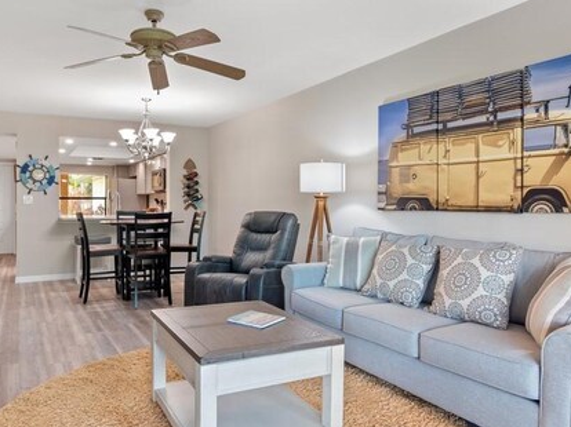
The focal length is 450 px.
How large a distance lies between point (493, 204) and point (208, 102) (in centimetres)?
350

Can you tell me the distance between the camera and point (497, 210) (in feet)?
10.1

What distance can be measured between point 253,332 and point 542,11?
2.54 meters

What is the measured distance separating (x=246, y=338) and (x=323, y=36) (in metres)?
2.40

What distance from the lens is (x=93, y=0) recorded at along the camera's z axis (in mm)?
2632

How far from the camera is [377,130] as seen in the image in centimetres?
400

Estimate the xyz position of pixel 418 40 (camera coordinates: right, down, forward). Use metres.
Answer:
(0.98, -1.30, 3.56)

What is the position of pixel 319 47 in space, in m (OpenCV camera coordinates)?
(0.25, -1.32, 3.66)

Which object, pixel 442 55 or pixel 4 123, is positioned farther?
pixel 4 123

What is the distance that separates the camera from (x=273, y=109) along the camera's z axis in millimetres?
5554

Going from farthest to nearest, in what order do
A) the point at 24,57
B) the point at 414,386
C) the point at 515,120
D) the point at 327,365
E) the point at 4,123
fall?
the point at 4,123
the point at 24,57
the point at 515,120
the point at 414,386
the point at 327,365

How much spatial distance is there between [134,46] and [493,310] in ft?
8.45

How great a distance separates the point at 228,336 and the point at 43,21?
2463mm

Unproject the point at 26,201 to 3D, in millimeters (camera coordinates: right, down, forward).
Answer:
(-3624, -166, 5968)

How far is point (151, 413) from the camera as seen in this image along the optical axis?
227 centimetres

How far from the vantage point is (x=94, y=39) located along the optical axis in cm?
325

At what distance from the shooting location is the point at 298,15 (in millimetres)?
3034

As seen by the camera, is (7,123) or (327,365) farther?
(7,123)

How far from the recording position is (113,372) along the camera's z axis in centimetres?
280

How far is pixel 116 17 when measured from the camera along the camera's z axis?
2.88 m

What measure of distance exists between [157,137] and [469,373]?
4426mm

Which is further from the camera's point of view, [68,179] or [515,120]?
[68,179]

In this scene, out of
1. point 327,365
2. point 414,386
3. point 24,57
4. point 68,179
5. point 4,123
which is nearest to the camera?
point 327,365
